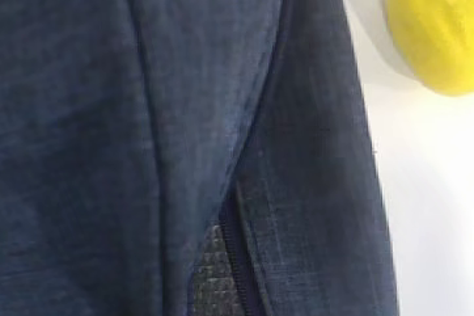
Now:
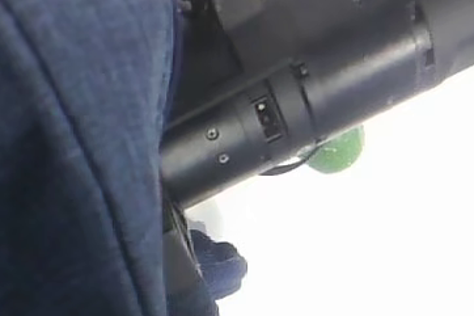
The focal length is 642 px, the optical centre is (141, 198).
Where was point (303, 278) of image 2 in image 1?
out of view
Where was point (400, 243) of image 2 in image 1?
out of view
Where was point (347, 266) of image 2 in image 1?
out of view
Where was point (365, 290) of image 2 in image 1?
out of view
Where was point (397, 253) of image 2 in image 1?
out of view
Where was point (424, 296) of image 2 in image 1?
out of view
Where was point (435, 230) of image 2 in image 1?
out of view
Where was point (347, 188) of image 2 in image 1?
out of view
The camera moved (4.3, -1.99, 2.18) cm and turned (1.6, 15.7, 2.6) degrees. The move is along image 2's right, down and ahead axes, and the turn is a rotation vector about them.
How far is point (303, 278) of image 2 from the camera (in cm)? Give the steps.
Same point in image 1: out of view, so can't triangulate
Depth ~ 35.7 cm
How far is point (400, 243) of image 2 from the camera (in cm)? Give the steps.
Same point in image 1: out of view, so can't triangulate
Depth ~ 38.0 cm
